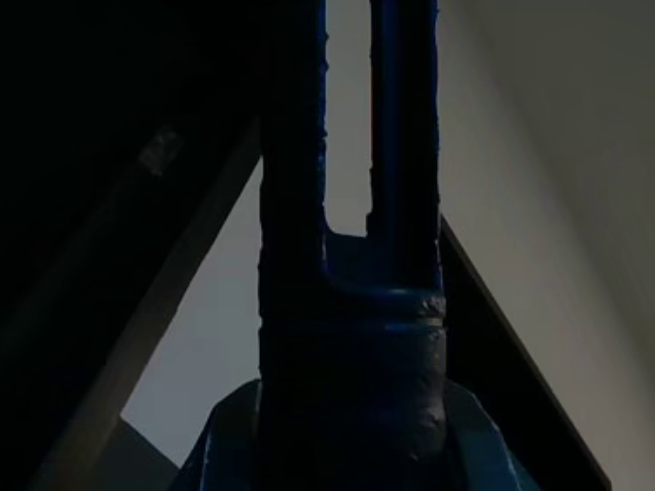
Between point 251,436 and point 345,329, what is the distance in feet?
0.062

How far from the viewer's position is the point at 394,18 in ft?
0.270

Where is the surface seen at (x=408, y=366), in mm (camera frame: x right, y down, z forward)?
(9, 13, 76)

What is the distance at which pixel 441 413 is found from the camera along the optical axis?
79 mm

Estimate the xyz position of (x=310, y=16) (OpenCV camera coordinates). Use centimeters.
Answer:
(-0.2, -2.4, 7.5)

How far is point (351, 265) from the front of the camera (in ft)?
0.265

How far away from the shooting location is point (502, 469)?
80 millimetres

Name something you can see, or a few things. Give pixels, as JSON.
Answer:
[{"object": "dustpan handle", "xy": [347, 215]}]

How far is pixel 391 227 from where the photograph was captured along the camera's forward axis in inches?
3.24

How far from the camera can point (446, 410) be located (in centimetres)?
8.8

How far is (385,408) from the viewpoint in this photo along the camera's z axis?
0.245 ft

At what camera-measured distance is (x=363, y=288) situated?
76 mm
